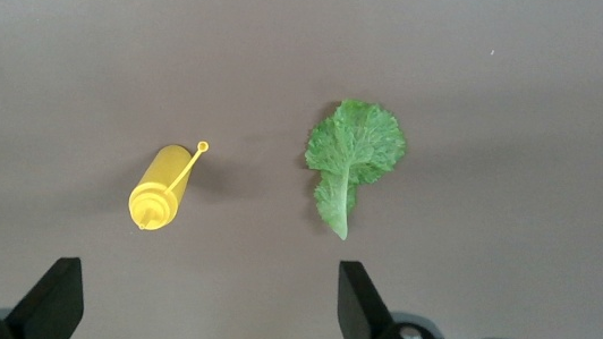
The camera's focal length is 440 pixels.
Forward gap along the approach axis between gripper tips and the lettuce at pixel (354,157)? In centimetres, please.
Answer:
37.1 centimetres
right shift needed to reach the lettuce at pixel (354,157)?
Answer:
Yes
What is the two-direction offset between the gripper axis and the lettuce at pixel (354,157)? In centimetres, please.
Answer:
Right 15.1 centimetres, down 3.9 centimetres
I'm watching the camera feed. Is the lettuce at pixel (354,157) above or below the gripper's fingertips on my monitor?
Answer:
Above
